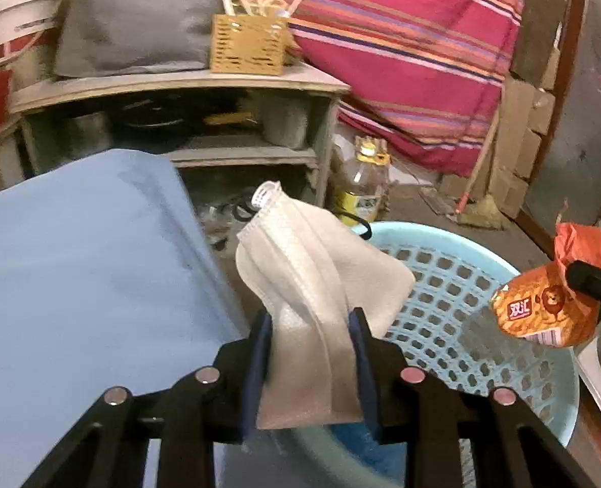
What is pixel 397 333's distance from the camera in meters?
0.352

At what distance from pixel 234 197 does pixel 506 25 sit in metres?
1.334

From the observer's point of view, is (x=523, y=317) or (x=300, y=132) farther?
(x=300, y=132)

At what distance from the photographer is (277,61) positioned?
0.562 m

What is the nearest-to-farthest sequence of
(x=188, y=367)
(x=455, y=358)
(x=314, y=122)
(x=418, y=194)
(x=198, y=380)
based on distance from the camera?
(x=198, y=380) → (x=188, y=367) → (x=455, y=358) → (x=314, y=122) → (x=418, y=194)

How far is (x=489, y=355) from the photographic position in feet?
0.886

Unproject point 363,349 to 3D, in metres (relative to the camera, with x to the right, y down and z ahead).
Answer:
(0.019, 0.033, 0.092)

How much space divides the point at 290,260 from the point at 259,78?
0.550m

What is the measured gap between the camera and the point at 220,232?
34.22 inches

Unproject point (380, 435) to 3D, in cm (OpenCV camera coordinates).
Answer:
(1.9, 4.6, 6.3)

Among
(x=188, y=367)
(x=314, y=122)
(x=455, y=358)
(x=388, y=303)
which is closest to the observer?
(x=388, y=303)

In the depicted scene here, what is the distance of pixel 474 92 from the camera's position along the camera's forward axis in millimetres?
1073

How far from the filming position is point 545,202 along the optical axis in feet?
3.843

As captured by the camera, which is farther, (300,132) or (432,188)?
(432,188)

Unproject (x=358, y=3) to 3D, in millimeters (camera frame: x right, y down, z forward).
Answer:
(176, -753, 751)

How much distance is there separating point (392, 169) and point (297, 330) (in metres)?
1.355

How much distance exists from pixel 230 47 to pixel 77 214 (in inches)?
18.38

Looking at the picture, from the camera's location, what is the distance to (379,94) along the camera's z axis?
995 mm

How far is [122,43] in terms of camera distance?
51.0 cm

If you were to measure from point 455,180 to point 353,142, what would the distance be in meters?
0.616

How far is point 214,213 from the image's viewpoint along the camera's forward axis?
0.835m

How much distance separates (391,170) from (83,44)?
4.206 ft

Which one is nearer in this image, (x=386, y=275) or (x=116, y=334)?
(x=386, y=275)
